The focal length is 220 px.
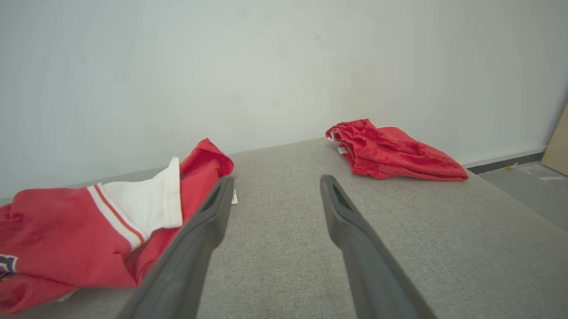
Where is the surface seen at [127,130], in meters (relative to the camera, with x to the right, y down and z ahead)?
(-0.426, -0.120, 0.579)

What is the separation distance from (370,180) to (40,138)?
830 mm

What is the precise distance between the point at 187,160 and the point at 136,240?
0.129m

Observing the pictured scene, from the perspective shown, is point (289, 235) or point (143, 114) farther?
point (143, 114)

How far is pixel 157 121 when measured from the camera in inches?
22.73

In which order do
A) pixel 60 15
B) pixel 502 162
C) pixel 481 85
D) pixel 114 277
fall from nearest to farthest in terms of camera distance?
pixel 114 277 → pixel 60 15 → pixel 481 85 → pixel 502 162

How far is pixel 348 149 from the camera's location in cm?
35.1

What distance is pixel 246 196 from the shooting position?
12.02 inches

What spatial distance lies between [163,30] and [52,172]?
0.527 m

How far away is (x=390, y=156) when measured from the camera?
29.2 cm

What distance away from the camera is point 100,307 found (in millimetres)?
192

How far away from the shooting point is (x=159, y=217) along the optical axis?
0.754ft

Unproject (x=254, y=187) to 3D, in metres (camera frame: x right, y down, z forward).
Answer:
(-0.045, 0.018, 0.323)

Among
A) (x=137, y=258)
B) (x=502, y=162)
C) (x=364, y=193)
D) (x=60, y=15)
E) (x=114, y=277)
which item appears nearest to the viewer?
(x=114, y=277)

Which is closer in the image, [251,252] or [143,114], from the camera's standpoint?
[251,252]

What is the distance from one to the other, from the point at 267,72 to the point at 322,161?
12.67 inches

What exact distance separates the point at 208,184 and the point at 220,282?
0.396ft

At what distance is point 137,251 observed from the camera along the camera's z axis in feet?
0.689

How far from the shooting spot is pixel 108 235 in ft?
0.686

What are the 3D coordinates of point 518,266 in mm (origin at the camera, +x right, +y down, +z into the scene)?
(211, 83, 183)

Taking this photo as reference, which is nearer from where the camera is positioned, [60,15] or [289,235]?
[289,235]

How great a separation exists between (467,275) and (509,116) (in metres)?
0.821

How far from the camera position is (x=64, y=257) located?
18.2 cm
